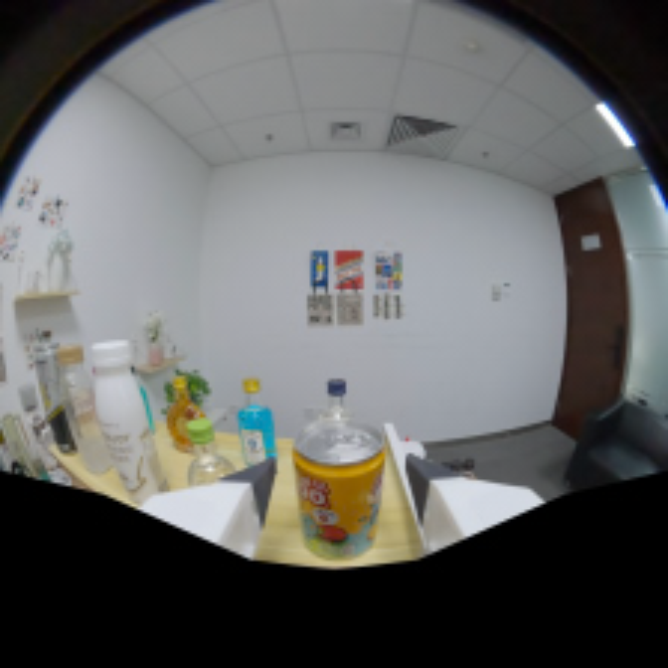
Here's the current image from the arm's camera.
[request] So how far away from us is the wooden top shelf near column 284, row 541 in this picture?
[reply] 15 cm
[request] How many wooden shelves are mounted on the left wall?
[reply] There are two wooden shelves on the left wall.
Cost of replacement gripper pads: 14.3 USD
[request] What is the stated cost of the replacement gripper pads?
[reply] 14.3 USD
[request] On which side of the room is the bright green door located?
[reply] The door is brown, on the right.
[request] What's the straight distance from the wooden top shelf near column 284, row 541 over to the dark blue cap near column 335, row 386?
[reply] 15 cm
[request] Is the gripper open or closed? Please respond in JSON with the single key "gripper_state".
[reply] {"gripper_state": "open"}
